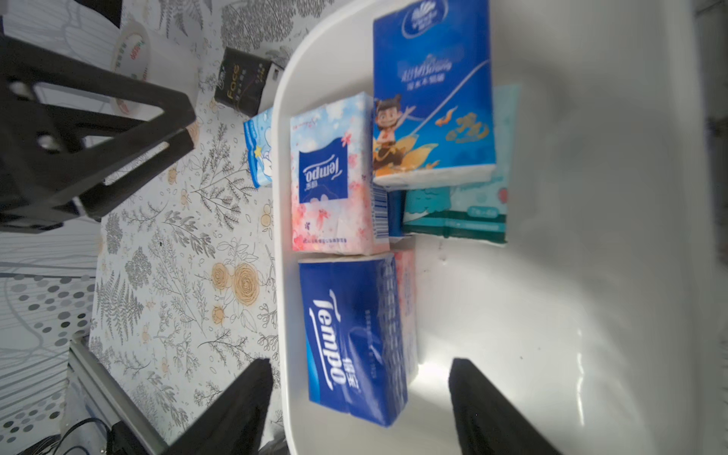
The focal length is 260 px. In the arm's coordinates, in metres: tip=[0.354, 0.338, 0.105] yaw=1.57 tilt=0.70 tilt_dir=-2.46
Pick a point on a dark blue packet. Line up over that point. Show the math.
Dark blue packet: at (350, 339)
Going straight down, the gripper lands at: (396, 340)
Offset right in the picture ≈ -0.017 m
Offset up in the picture ≈ 0.002 m
Picture right, in the arm's axes = (cos(yaw), sin(yaw)) = (cos(1.57), sin(1.57)) = (0.001, 1.000)
Picture up, in the arm's axes = (-sin(yaw), cos(yaw)) = (-1.000, 0.001)
Move = offset right × picture right + offset up × picture up = -0.017 × (0.001, 1.000) + 0.002 × (-1.000, 0.001) = (-0.002, -0.017) m
Goal = tip + move = (0.354, 0.338) + (-0.002, -0.017) = (0.352, 0.321) m
Length of the move = √((-0.002)² + (-0.017)²) = 0.017 m
Lined up before moving (within 0.02 m)? 0.017 < 0.02, so yes
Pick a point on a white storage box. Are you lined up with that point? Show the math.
White storage box: at (571, 275)
Going straight down, the gripper lands at: (396, 340)
Offset right in the picture ≈ 0.080 m
Offset up in the picture ≈ 0.030 m
Picture right, in the arm's axes = (cos(yaw), sin(yaw)) = (cos(1.57), sin(1.57)) = (0.001, 1.000)
Picture up, in the arm's axes = (-sin(yaw), cos(yaw)) = (-1.000, 0.001)
Move = offset right × picture right + offset up × picture up = 0.080 × (0.001, 1.000) + 0.030 × (-1.000, 0.001) = (-0.030, 0.080) m
Goal = tip + move = (0.354, 0.338) + (-0.030, 0.080) = (0.324, 0.418) m
Length of the move = √((-0.030)² + 0.080²) = 0.085 m
Lined up (within 0.02 m)? 0.085 ≥ 0.02, so no
